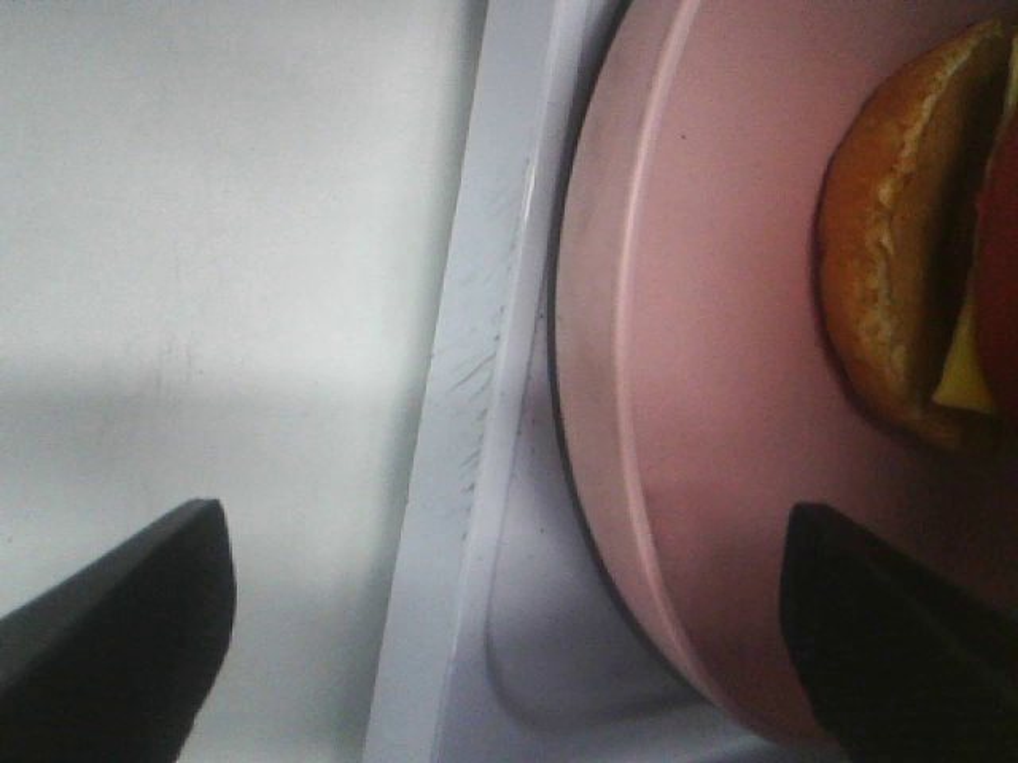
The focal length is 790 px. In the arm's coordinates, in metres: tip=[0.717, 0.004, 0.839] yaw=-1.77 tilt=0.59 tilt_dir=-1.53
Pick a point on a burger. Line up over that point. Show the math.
Burger: at (907, 271)
Going straight down, the gripper lands at: (306, 411)
Offset right in the picture ≈ 0.114 m
Offset up in the picture ≈ 0.034 m
Picture right, in the arm's axes = (cos(yaw), sin(yaw)) = (cos(-1.77), sin(-1.77)) = (-0.198, -0.980)
Picture up, in the arm's axes = (-sin(yaw), cos(yaw)) = (0.980, -0.198)
Move = offset right × picture right + offset up × picture up = 0.114 × (-0.198, -0.980) + 0.034 × (0.980, -0.198) = (0.011, -0.118) m
Target = tip + move = (0.717, 0.004) + (0.011, -0.118) = (0.728, -0.114) m
Distance to move = √(0.011² + (-0.118)²) = 0.119 m
Lined up already (within 0.02 m)? 0.119 ≥ 0.02, so no
